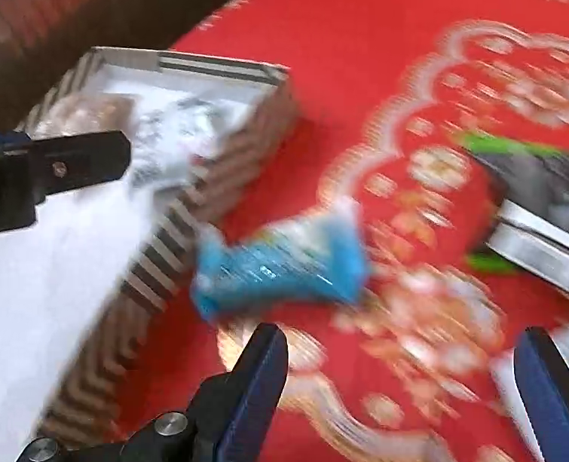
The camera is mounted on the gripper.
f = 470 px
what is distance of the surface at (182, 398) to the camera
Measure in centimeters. around 20.0 centimeters
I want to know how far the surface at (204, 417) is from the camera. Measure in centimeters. around 8.4 centimeters
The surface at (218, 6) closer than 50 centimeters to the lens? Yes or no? no
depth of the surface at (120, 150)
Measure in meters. around 0.163 meters
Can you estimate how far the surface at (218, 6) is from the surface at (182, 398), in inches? around 23.5 inches
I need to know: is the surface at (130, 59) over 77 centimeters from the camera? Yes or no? no
